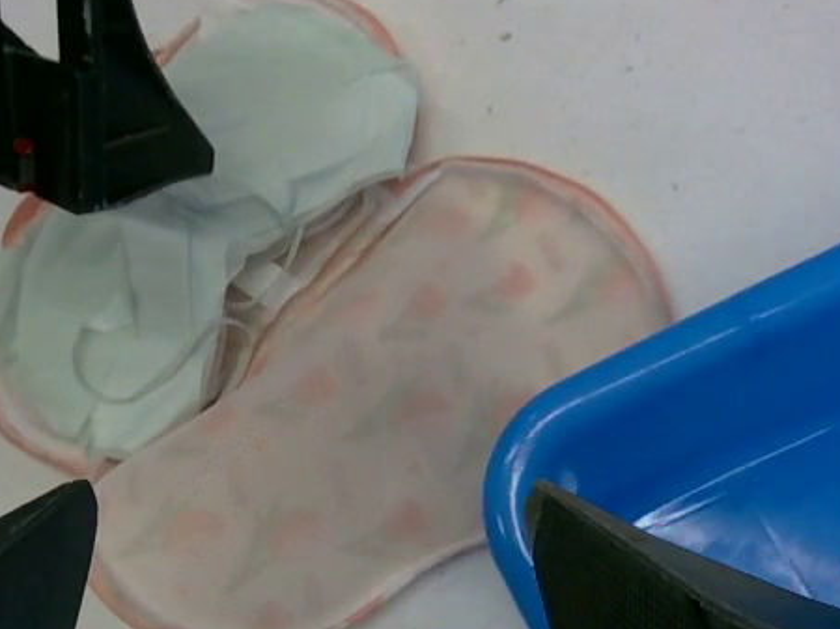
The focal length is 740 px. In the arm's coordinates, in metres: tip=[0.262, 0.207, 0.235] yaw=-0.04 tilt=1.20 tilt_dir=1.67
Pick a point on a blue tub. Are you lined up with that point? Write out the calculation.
Blue tub: at (734, 433)
Where the gripper would land if it went straight down: (467, 557)
Gap right in the picture ~ 0.114 m
Gap up in the picture ~ 0.042 m
Picture right, in the arm's axes = (cos(yaw), sin(yaw)) = (cos(-0.04), sin(-0.04)) = (0.999, -0.040)
Picture up, in the arm's axes = (-sin(yaw), cos(yaw)) = (0.040, 0.999)
Move = gap right * picture right + gap up * picture up = 0.114 * (0.999, -0.040) + 0.042 * (0.040, 0.999) = (0.116, 0.037) m
New position = tip + move = (0.262, 0.207) + (0.116, 0.037) = (0.378, 0.244) m
Length of the move = sqrt(0.116**2 + 0.037**2) = 0.122 m
Lined up (within 0.02 m)? 0.122 >= 0.02, so no
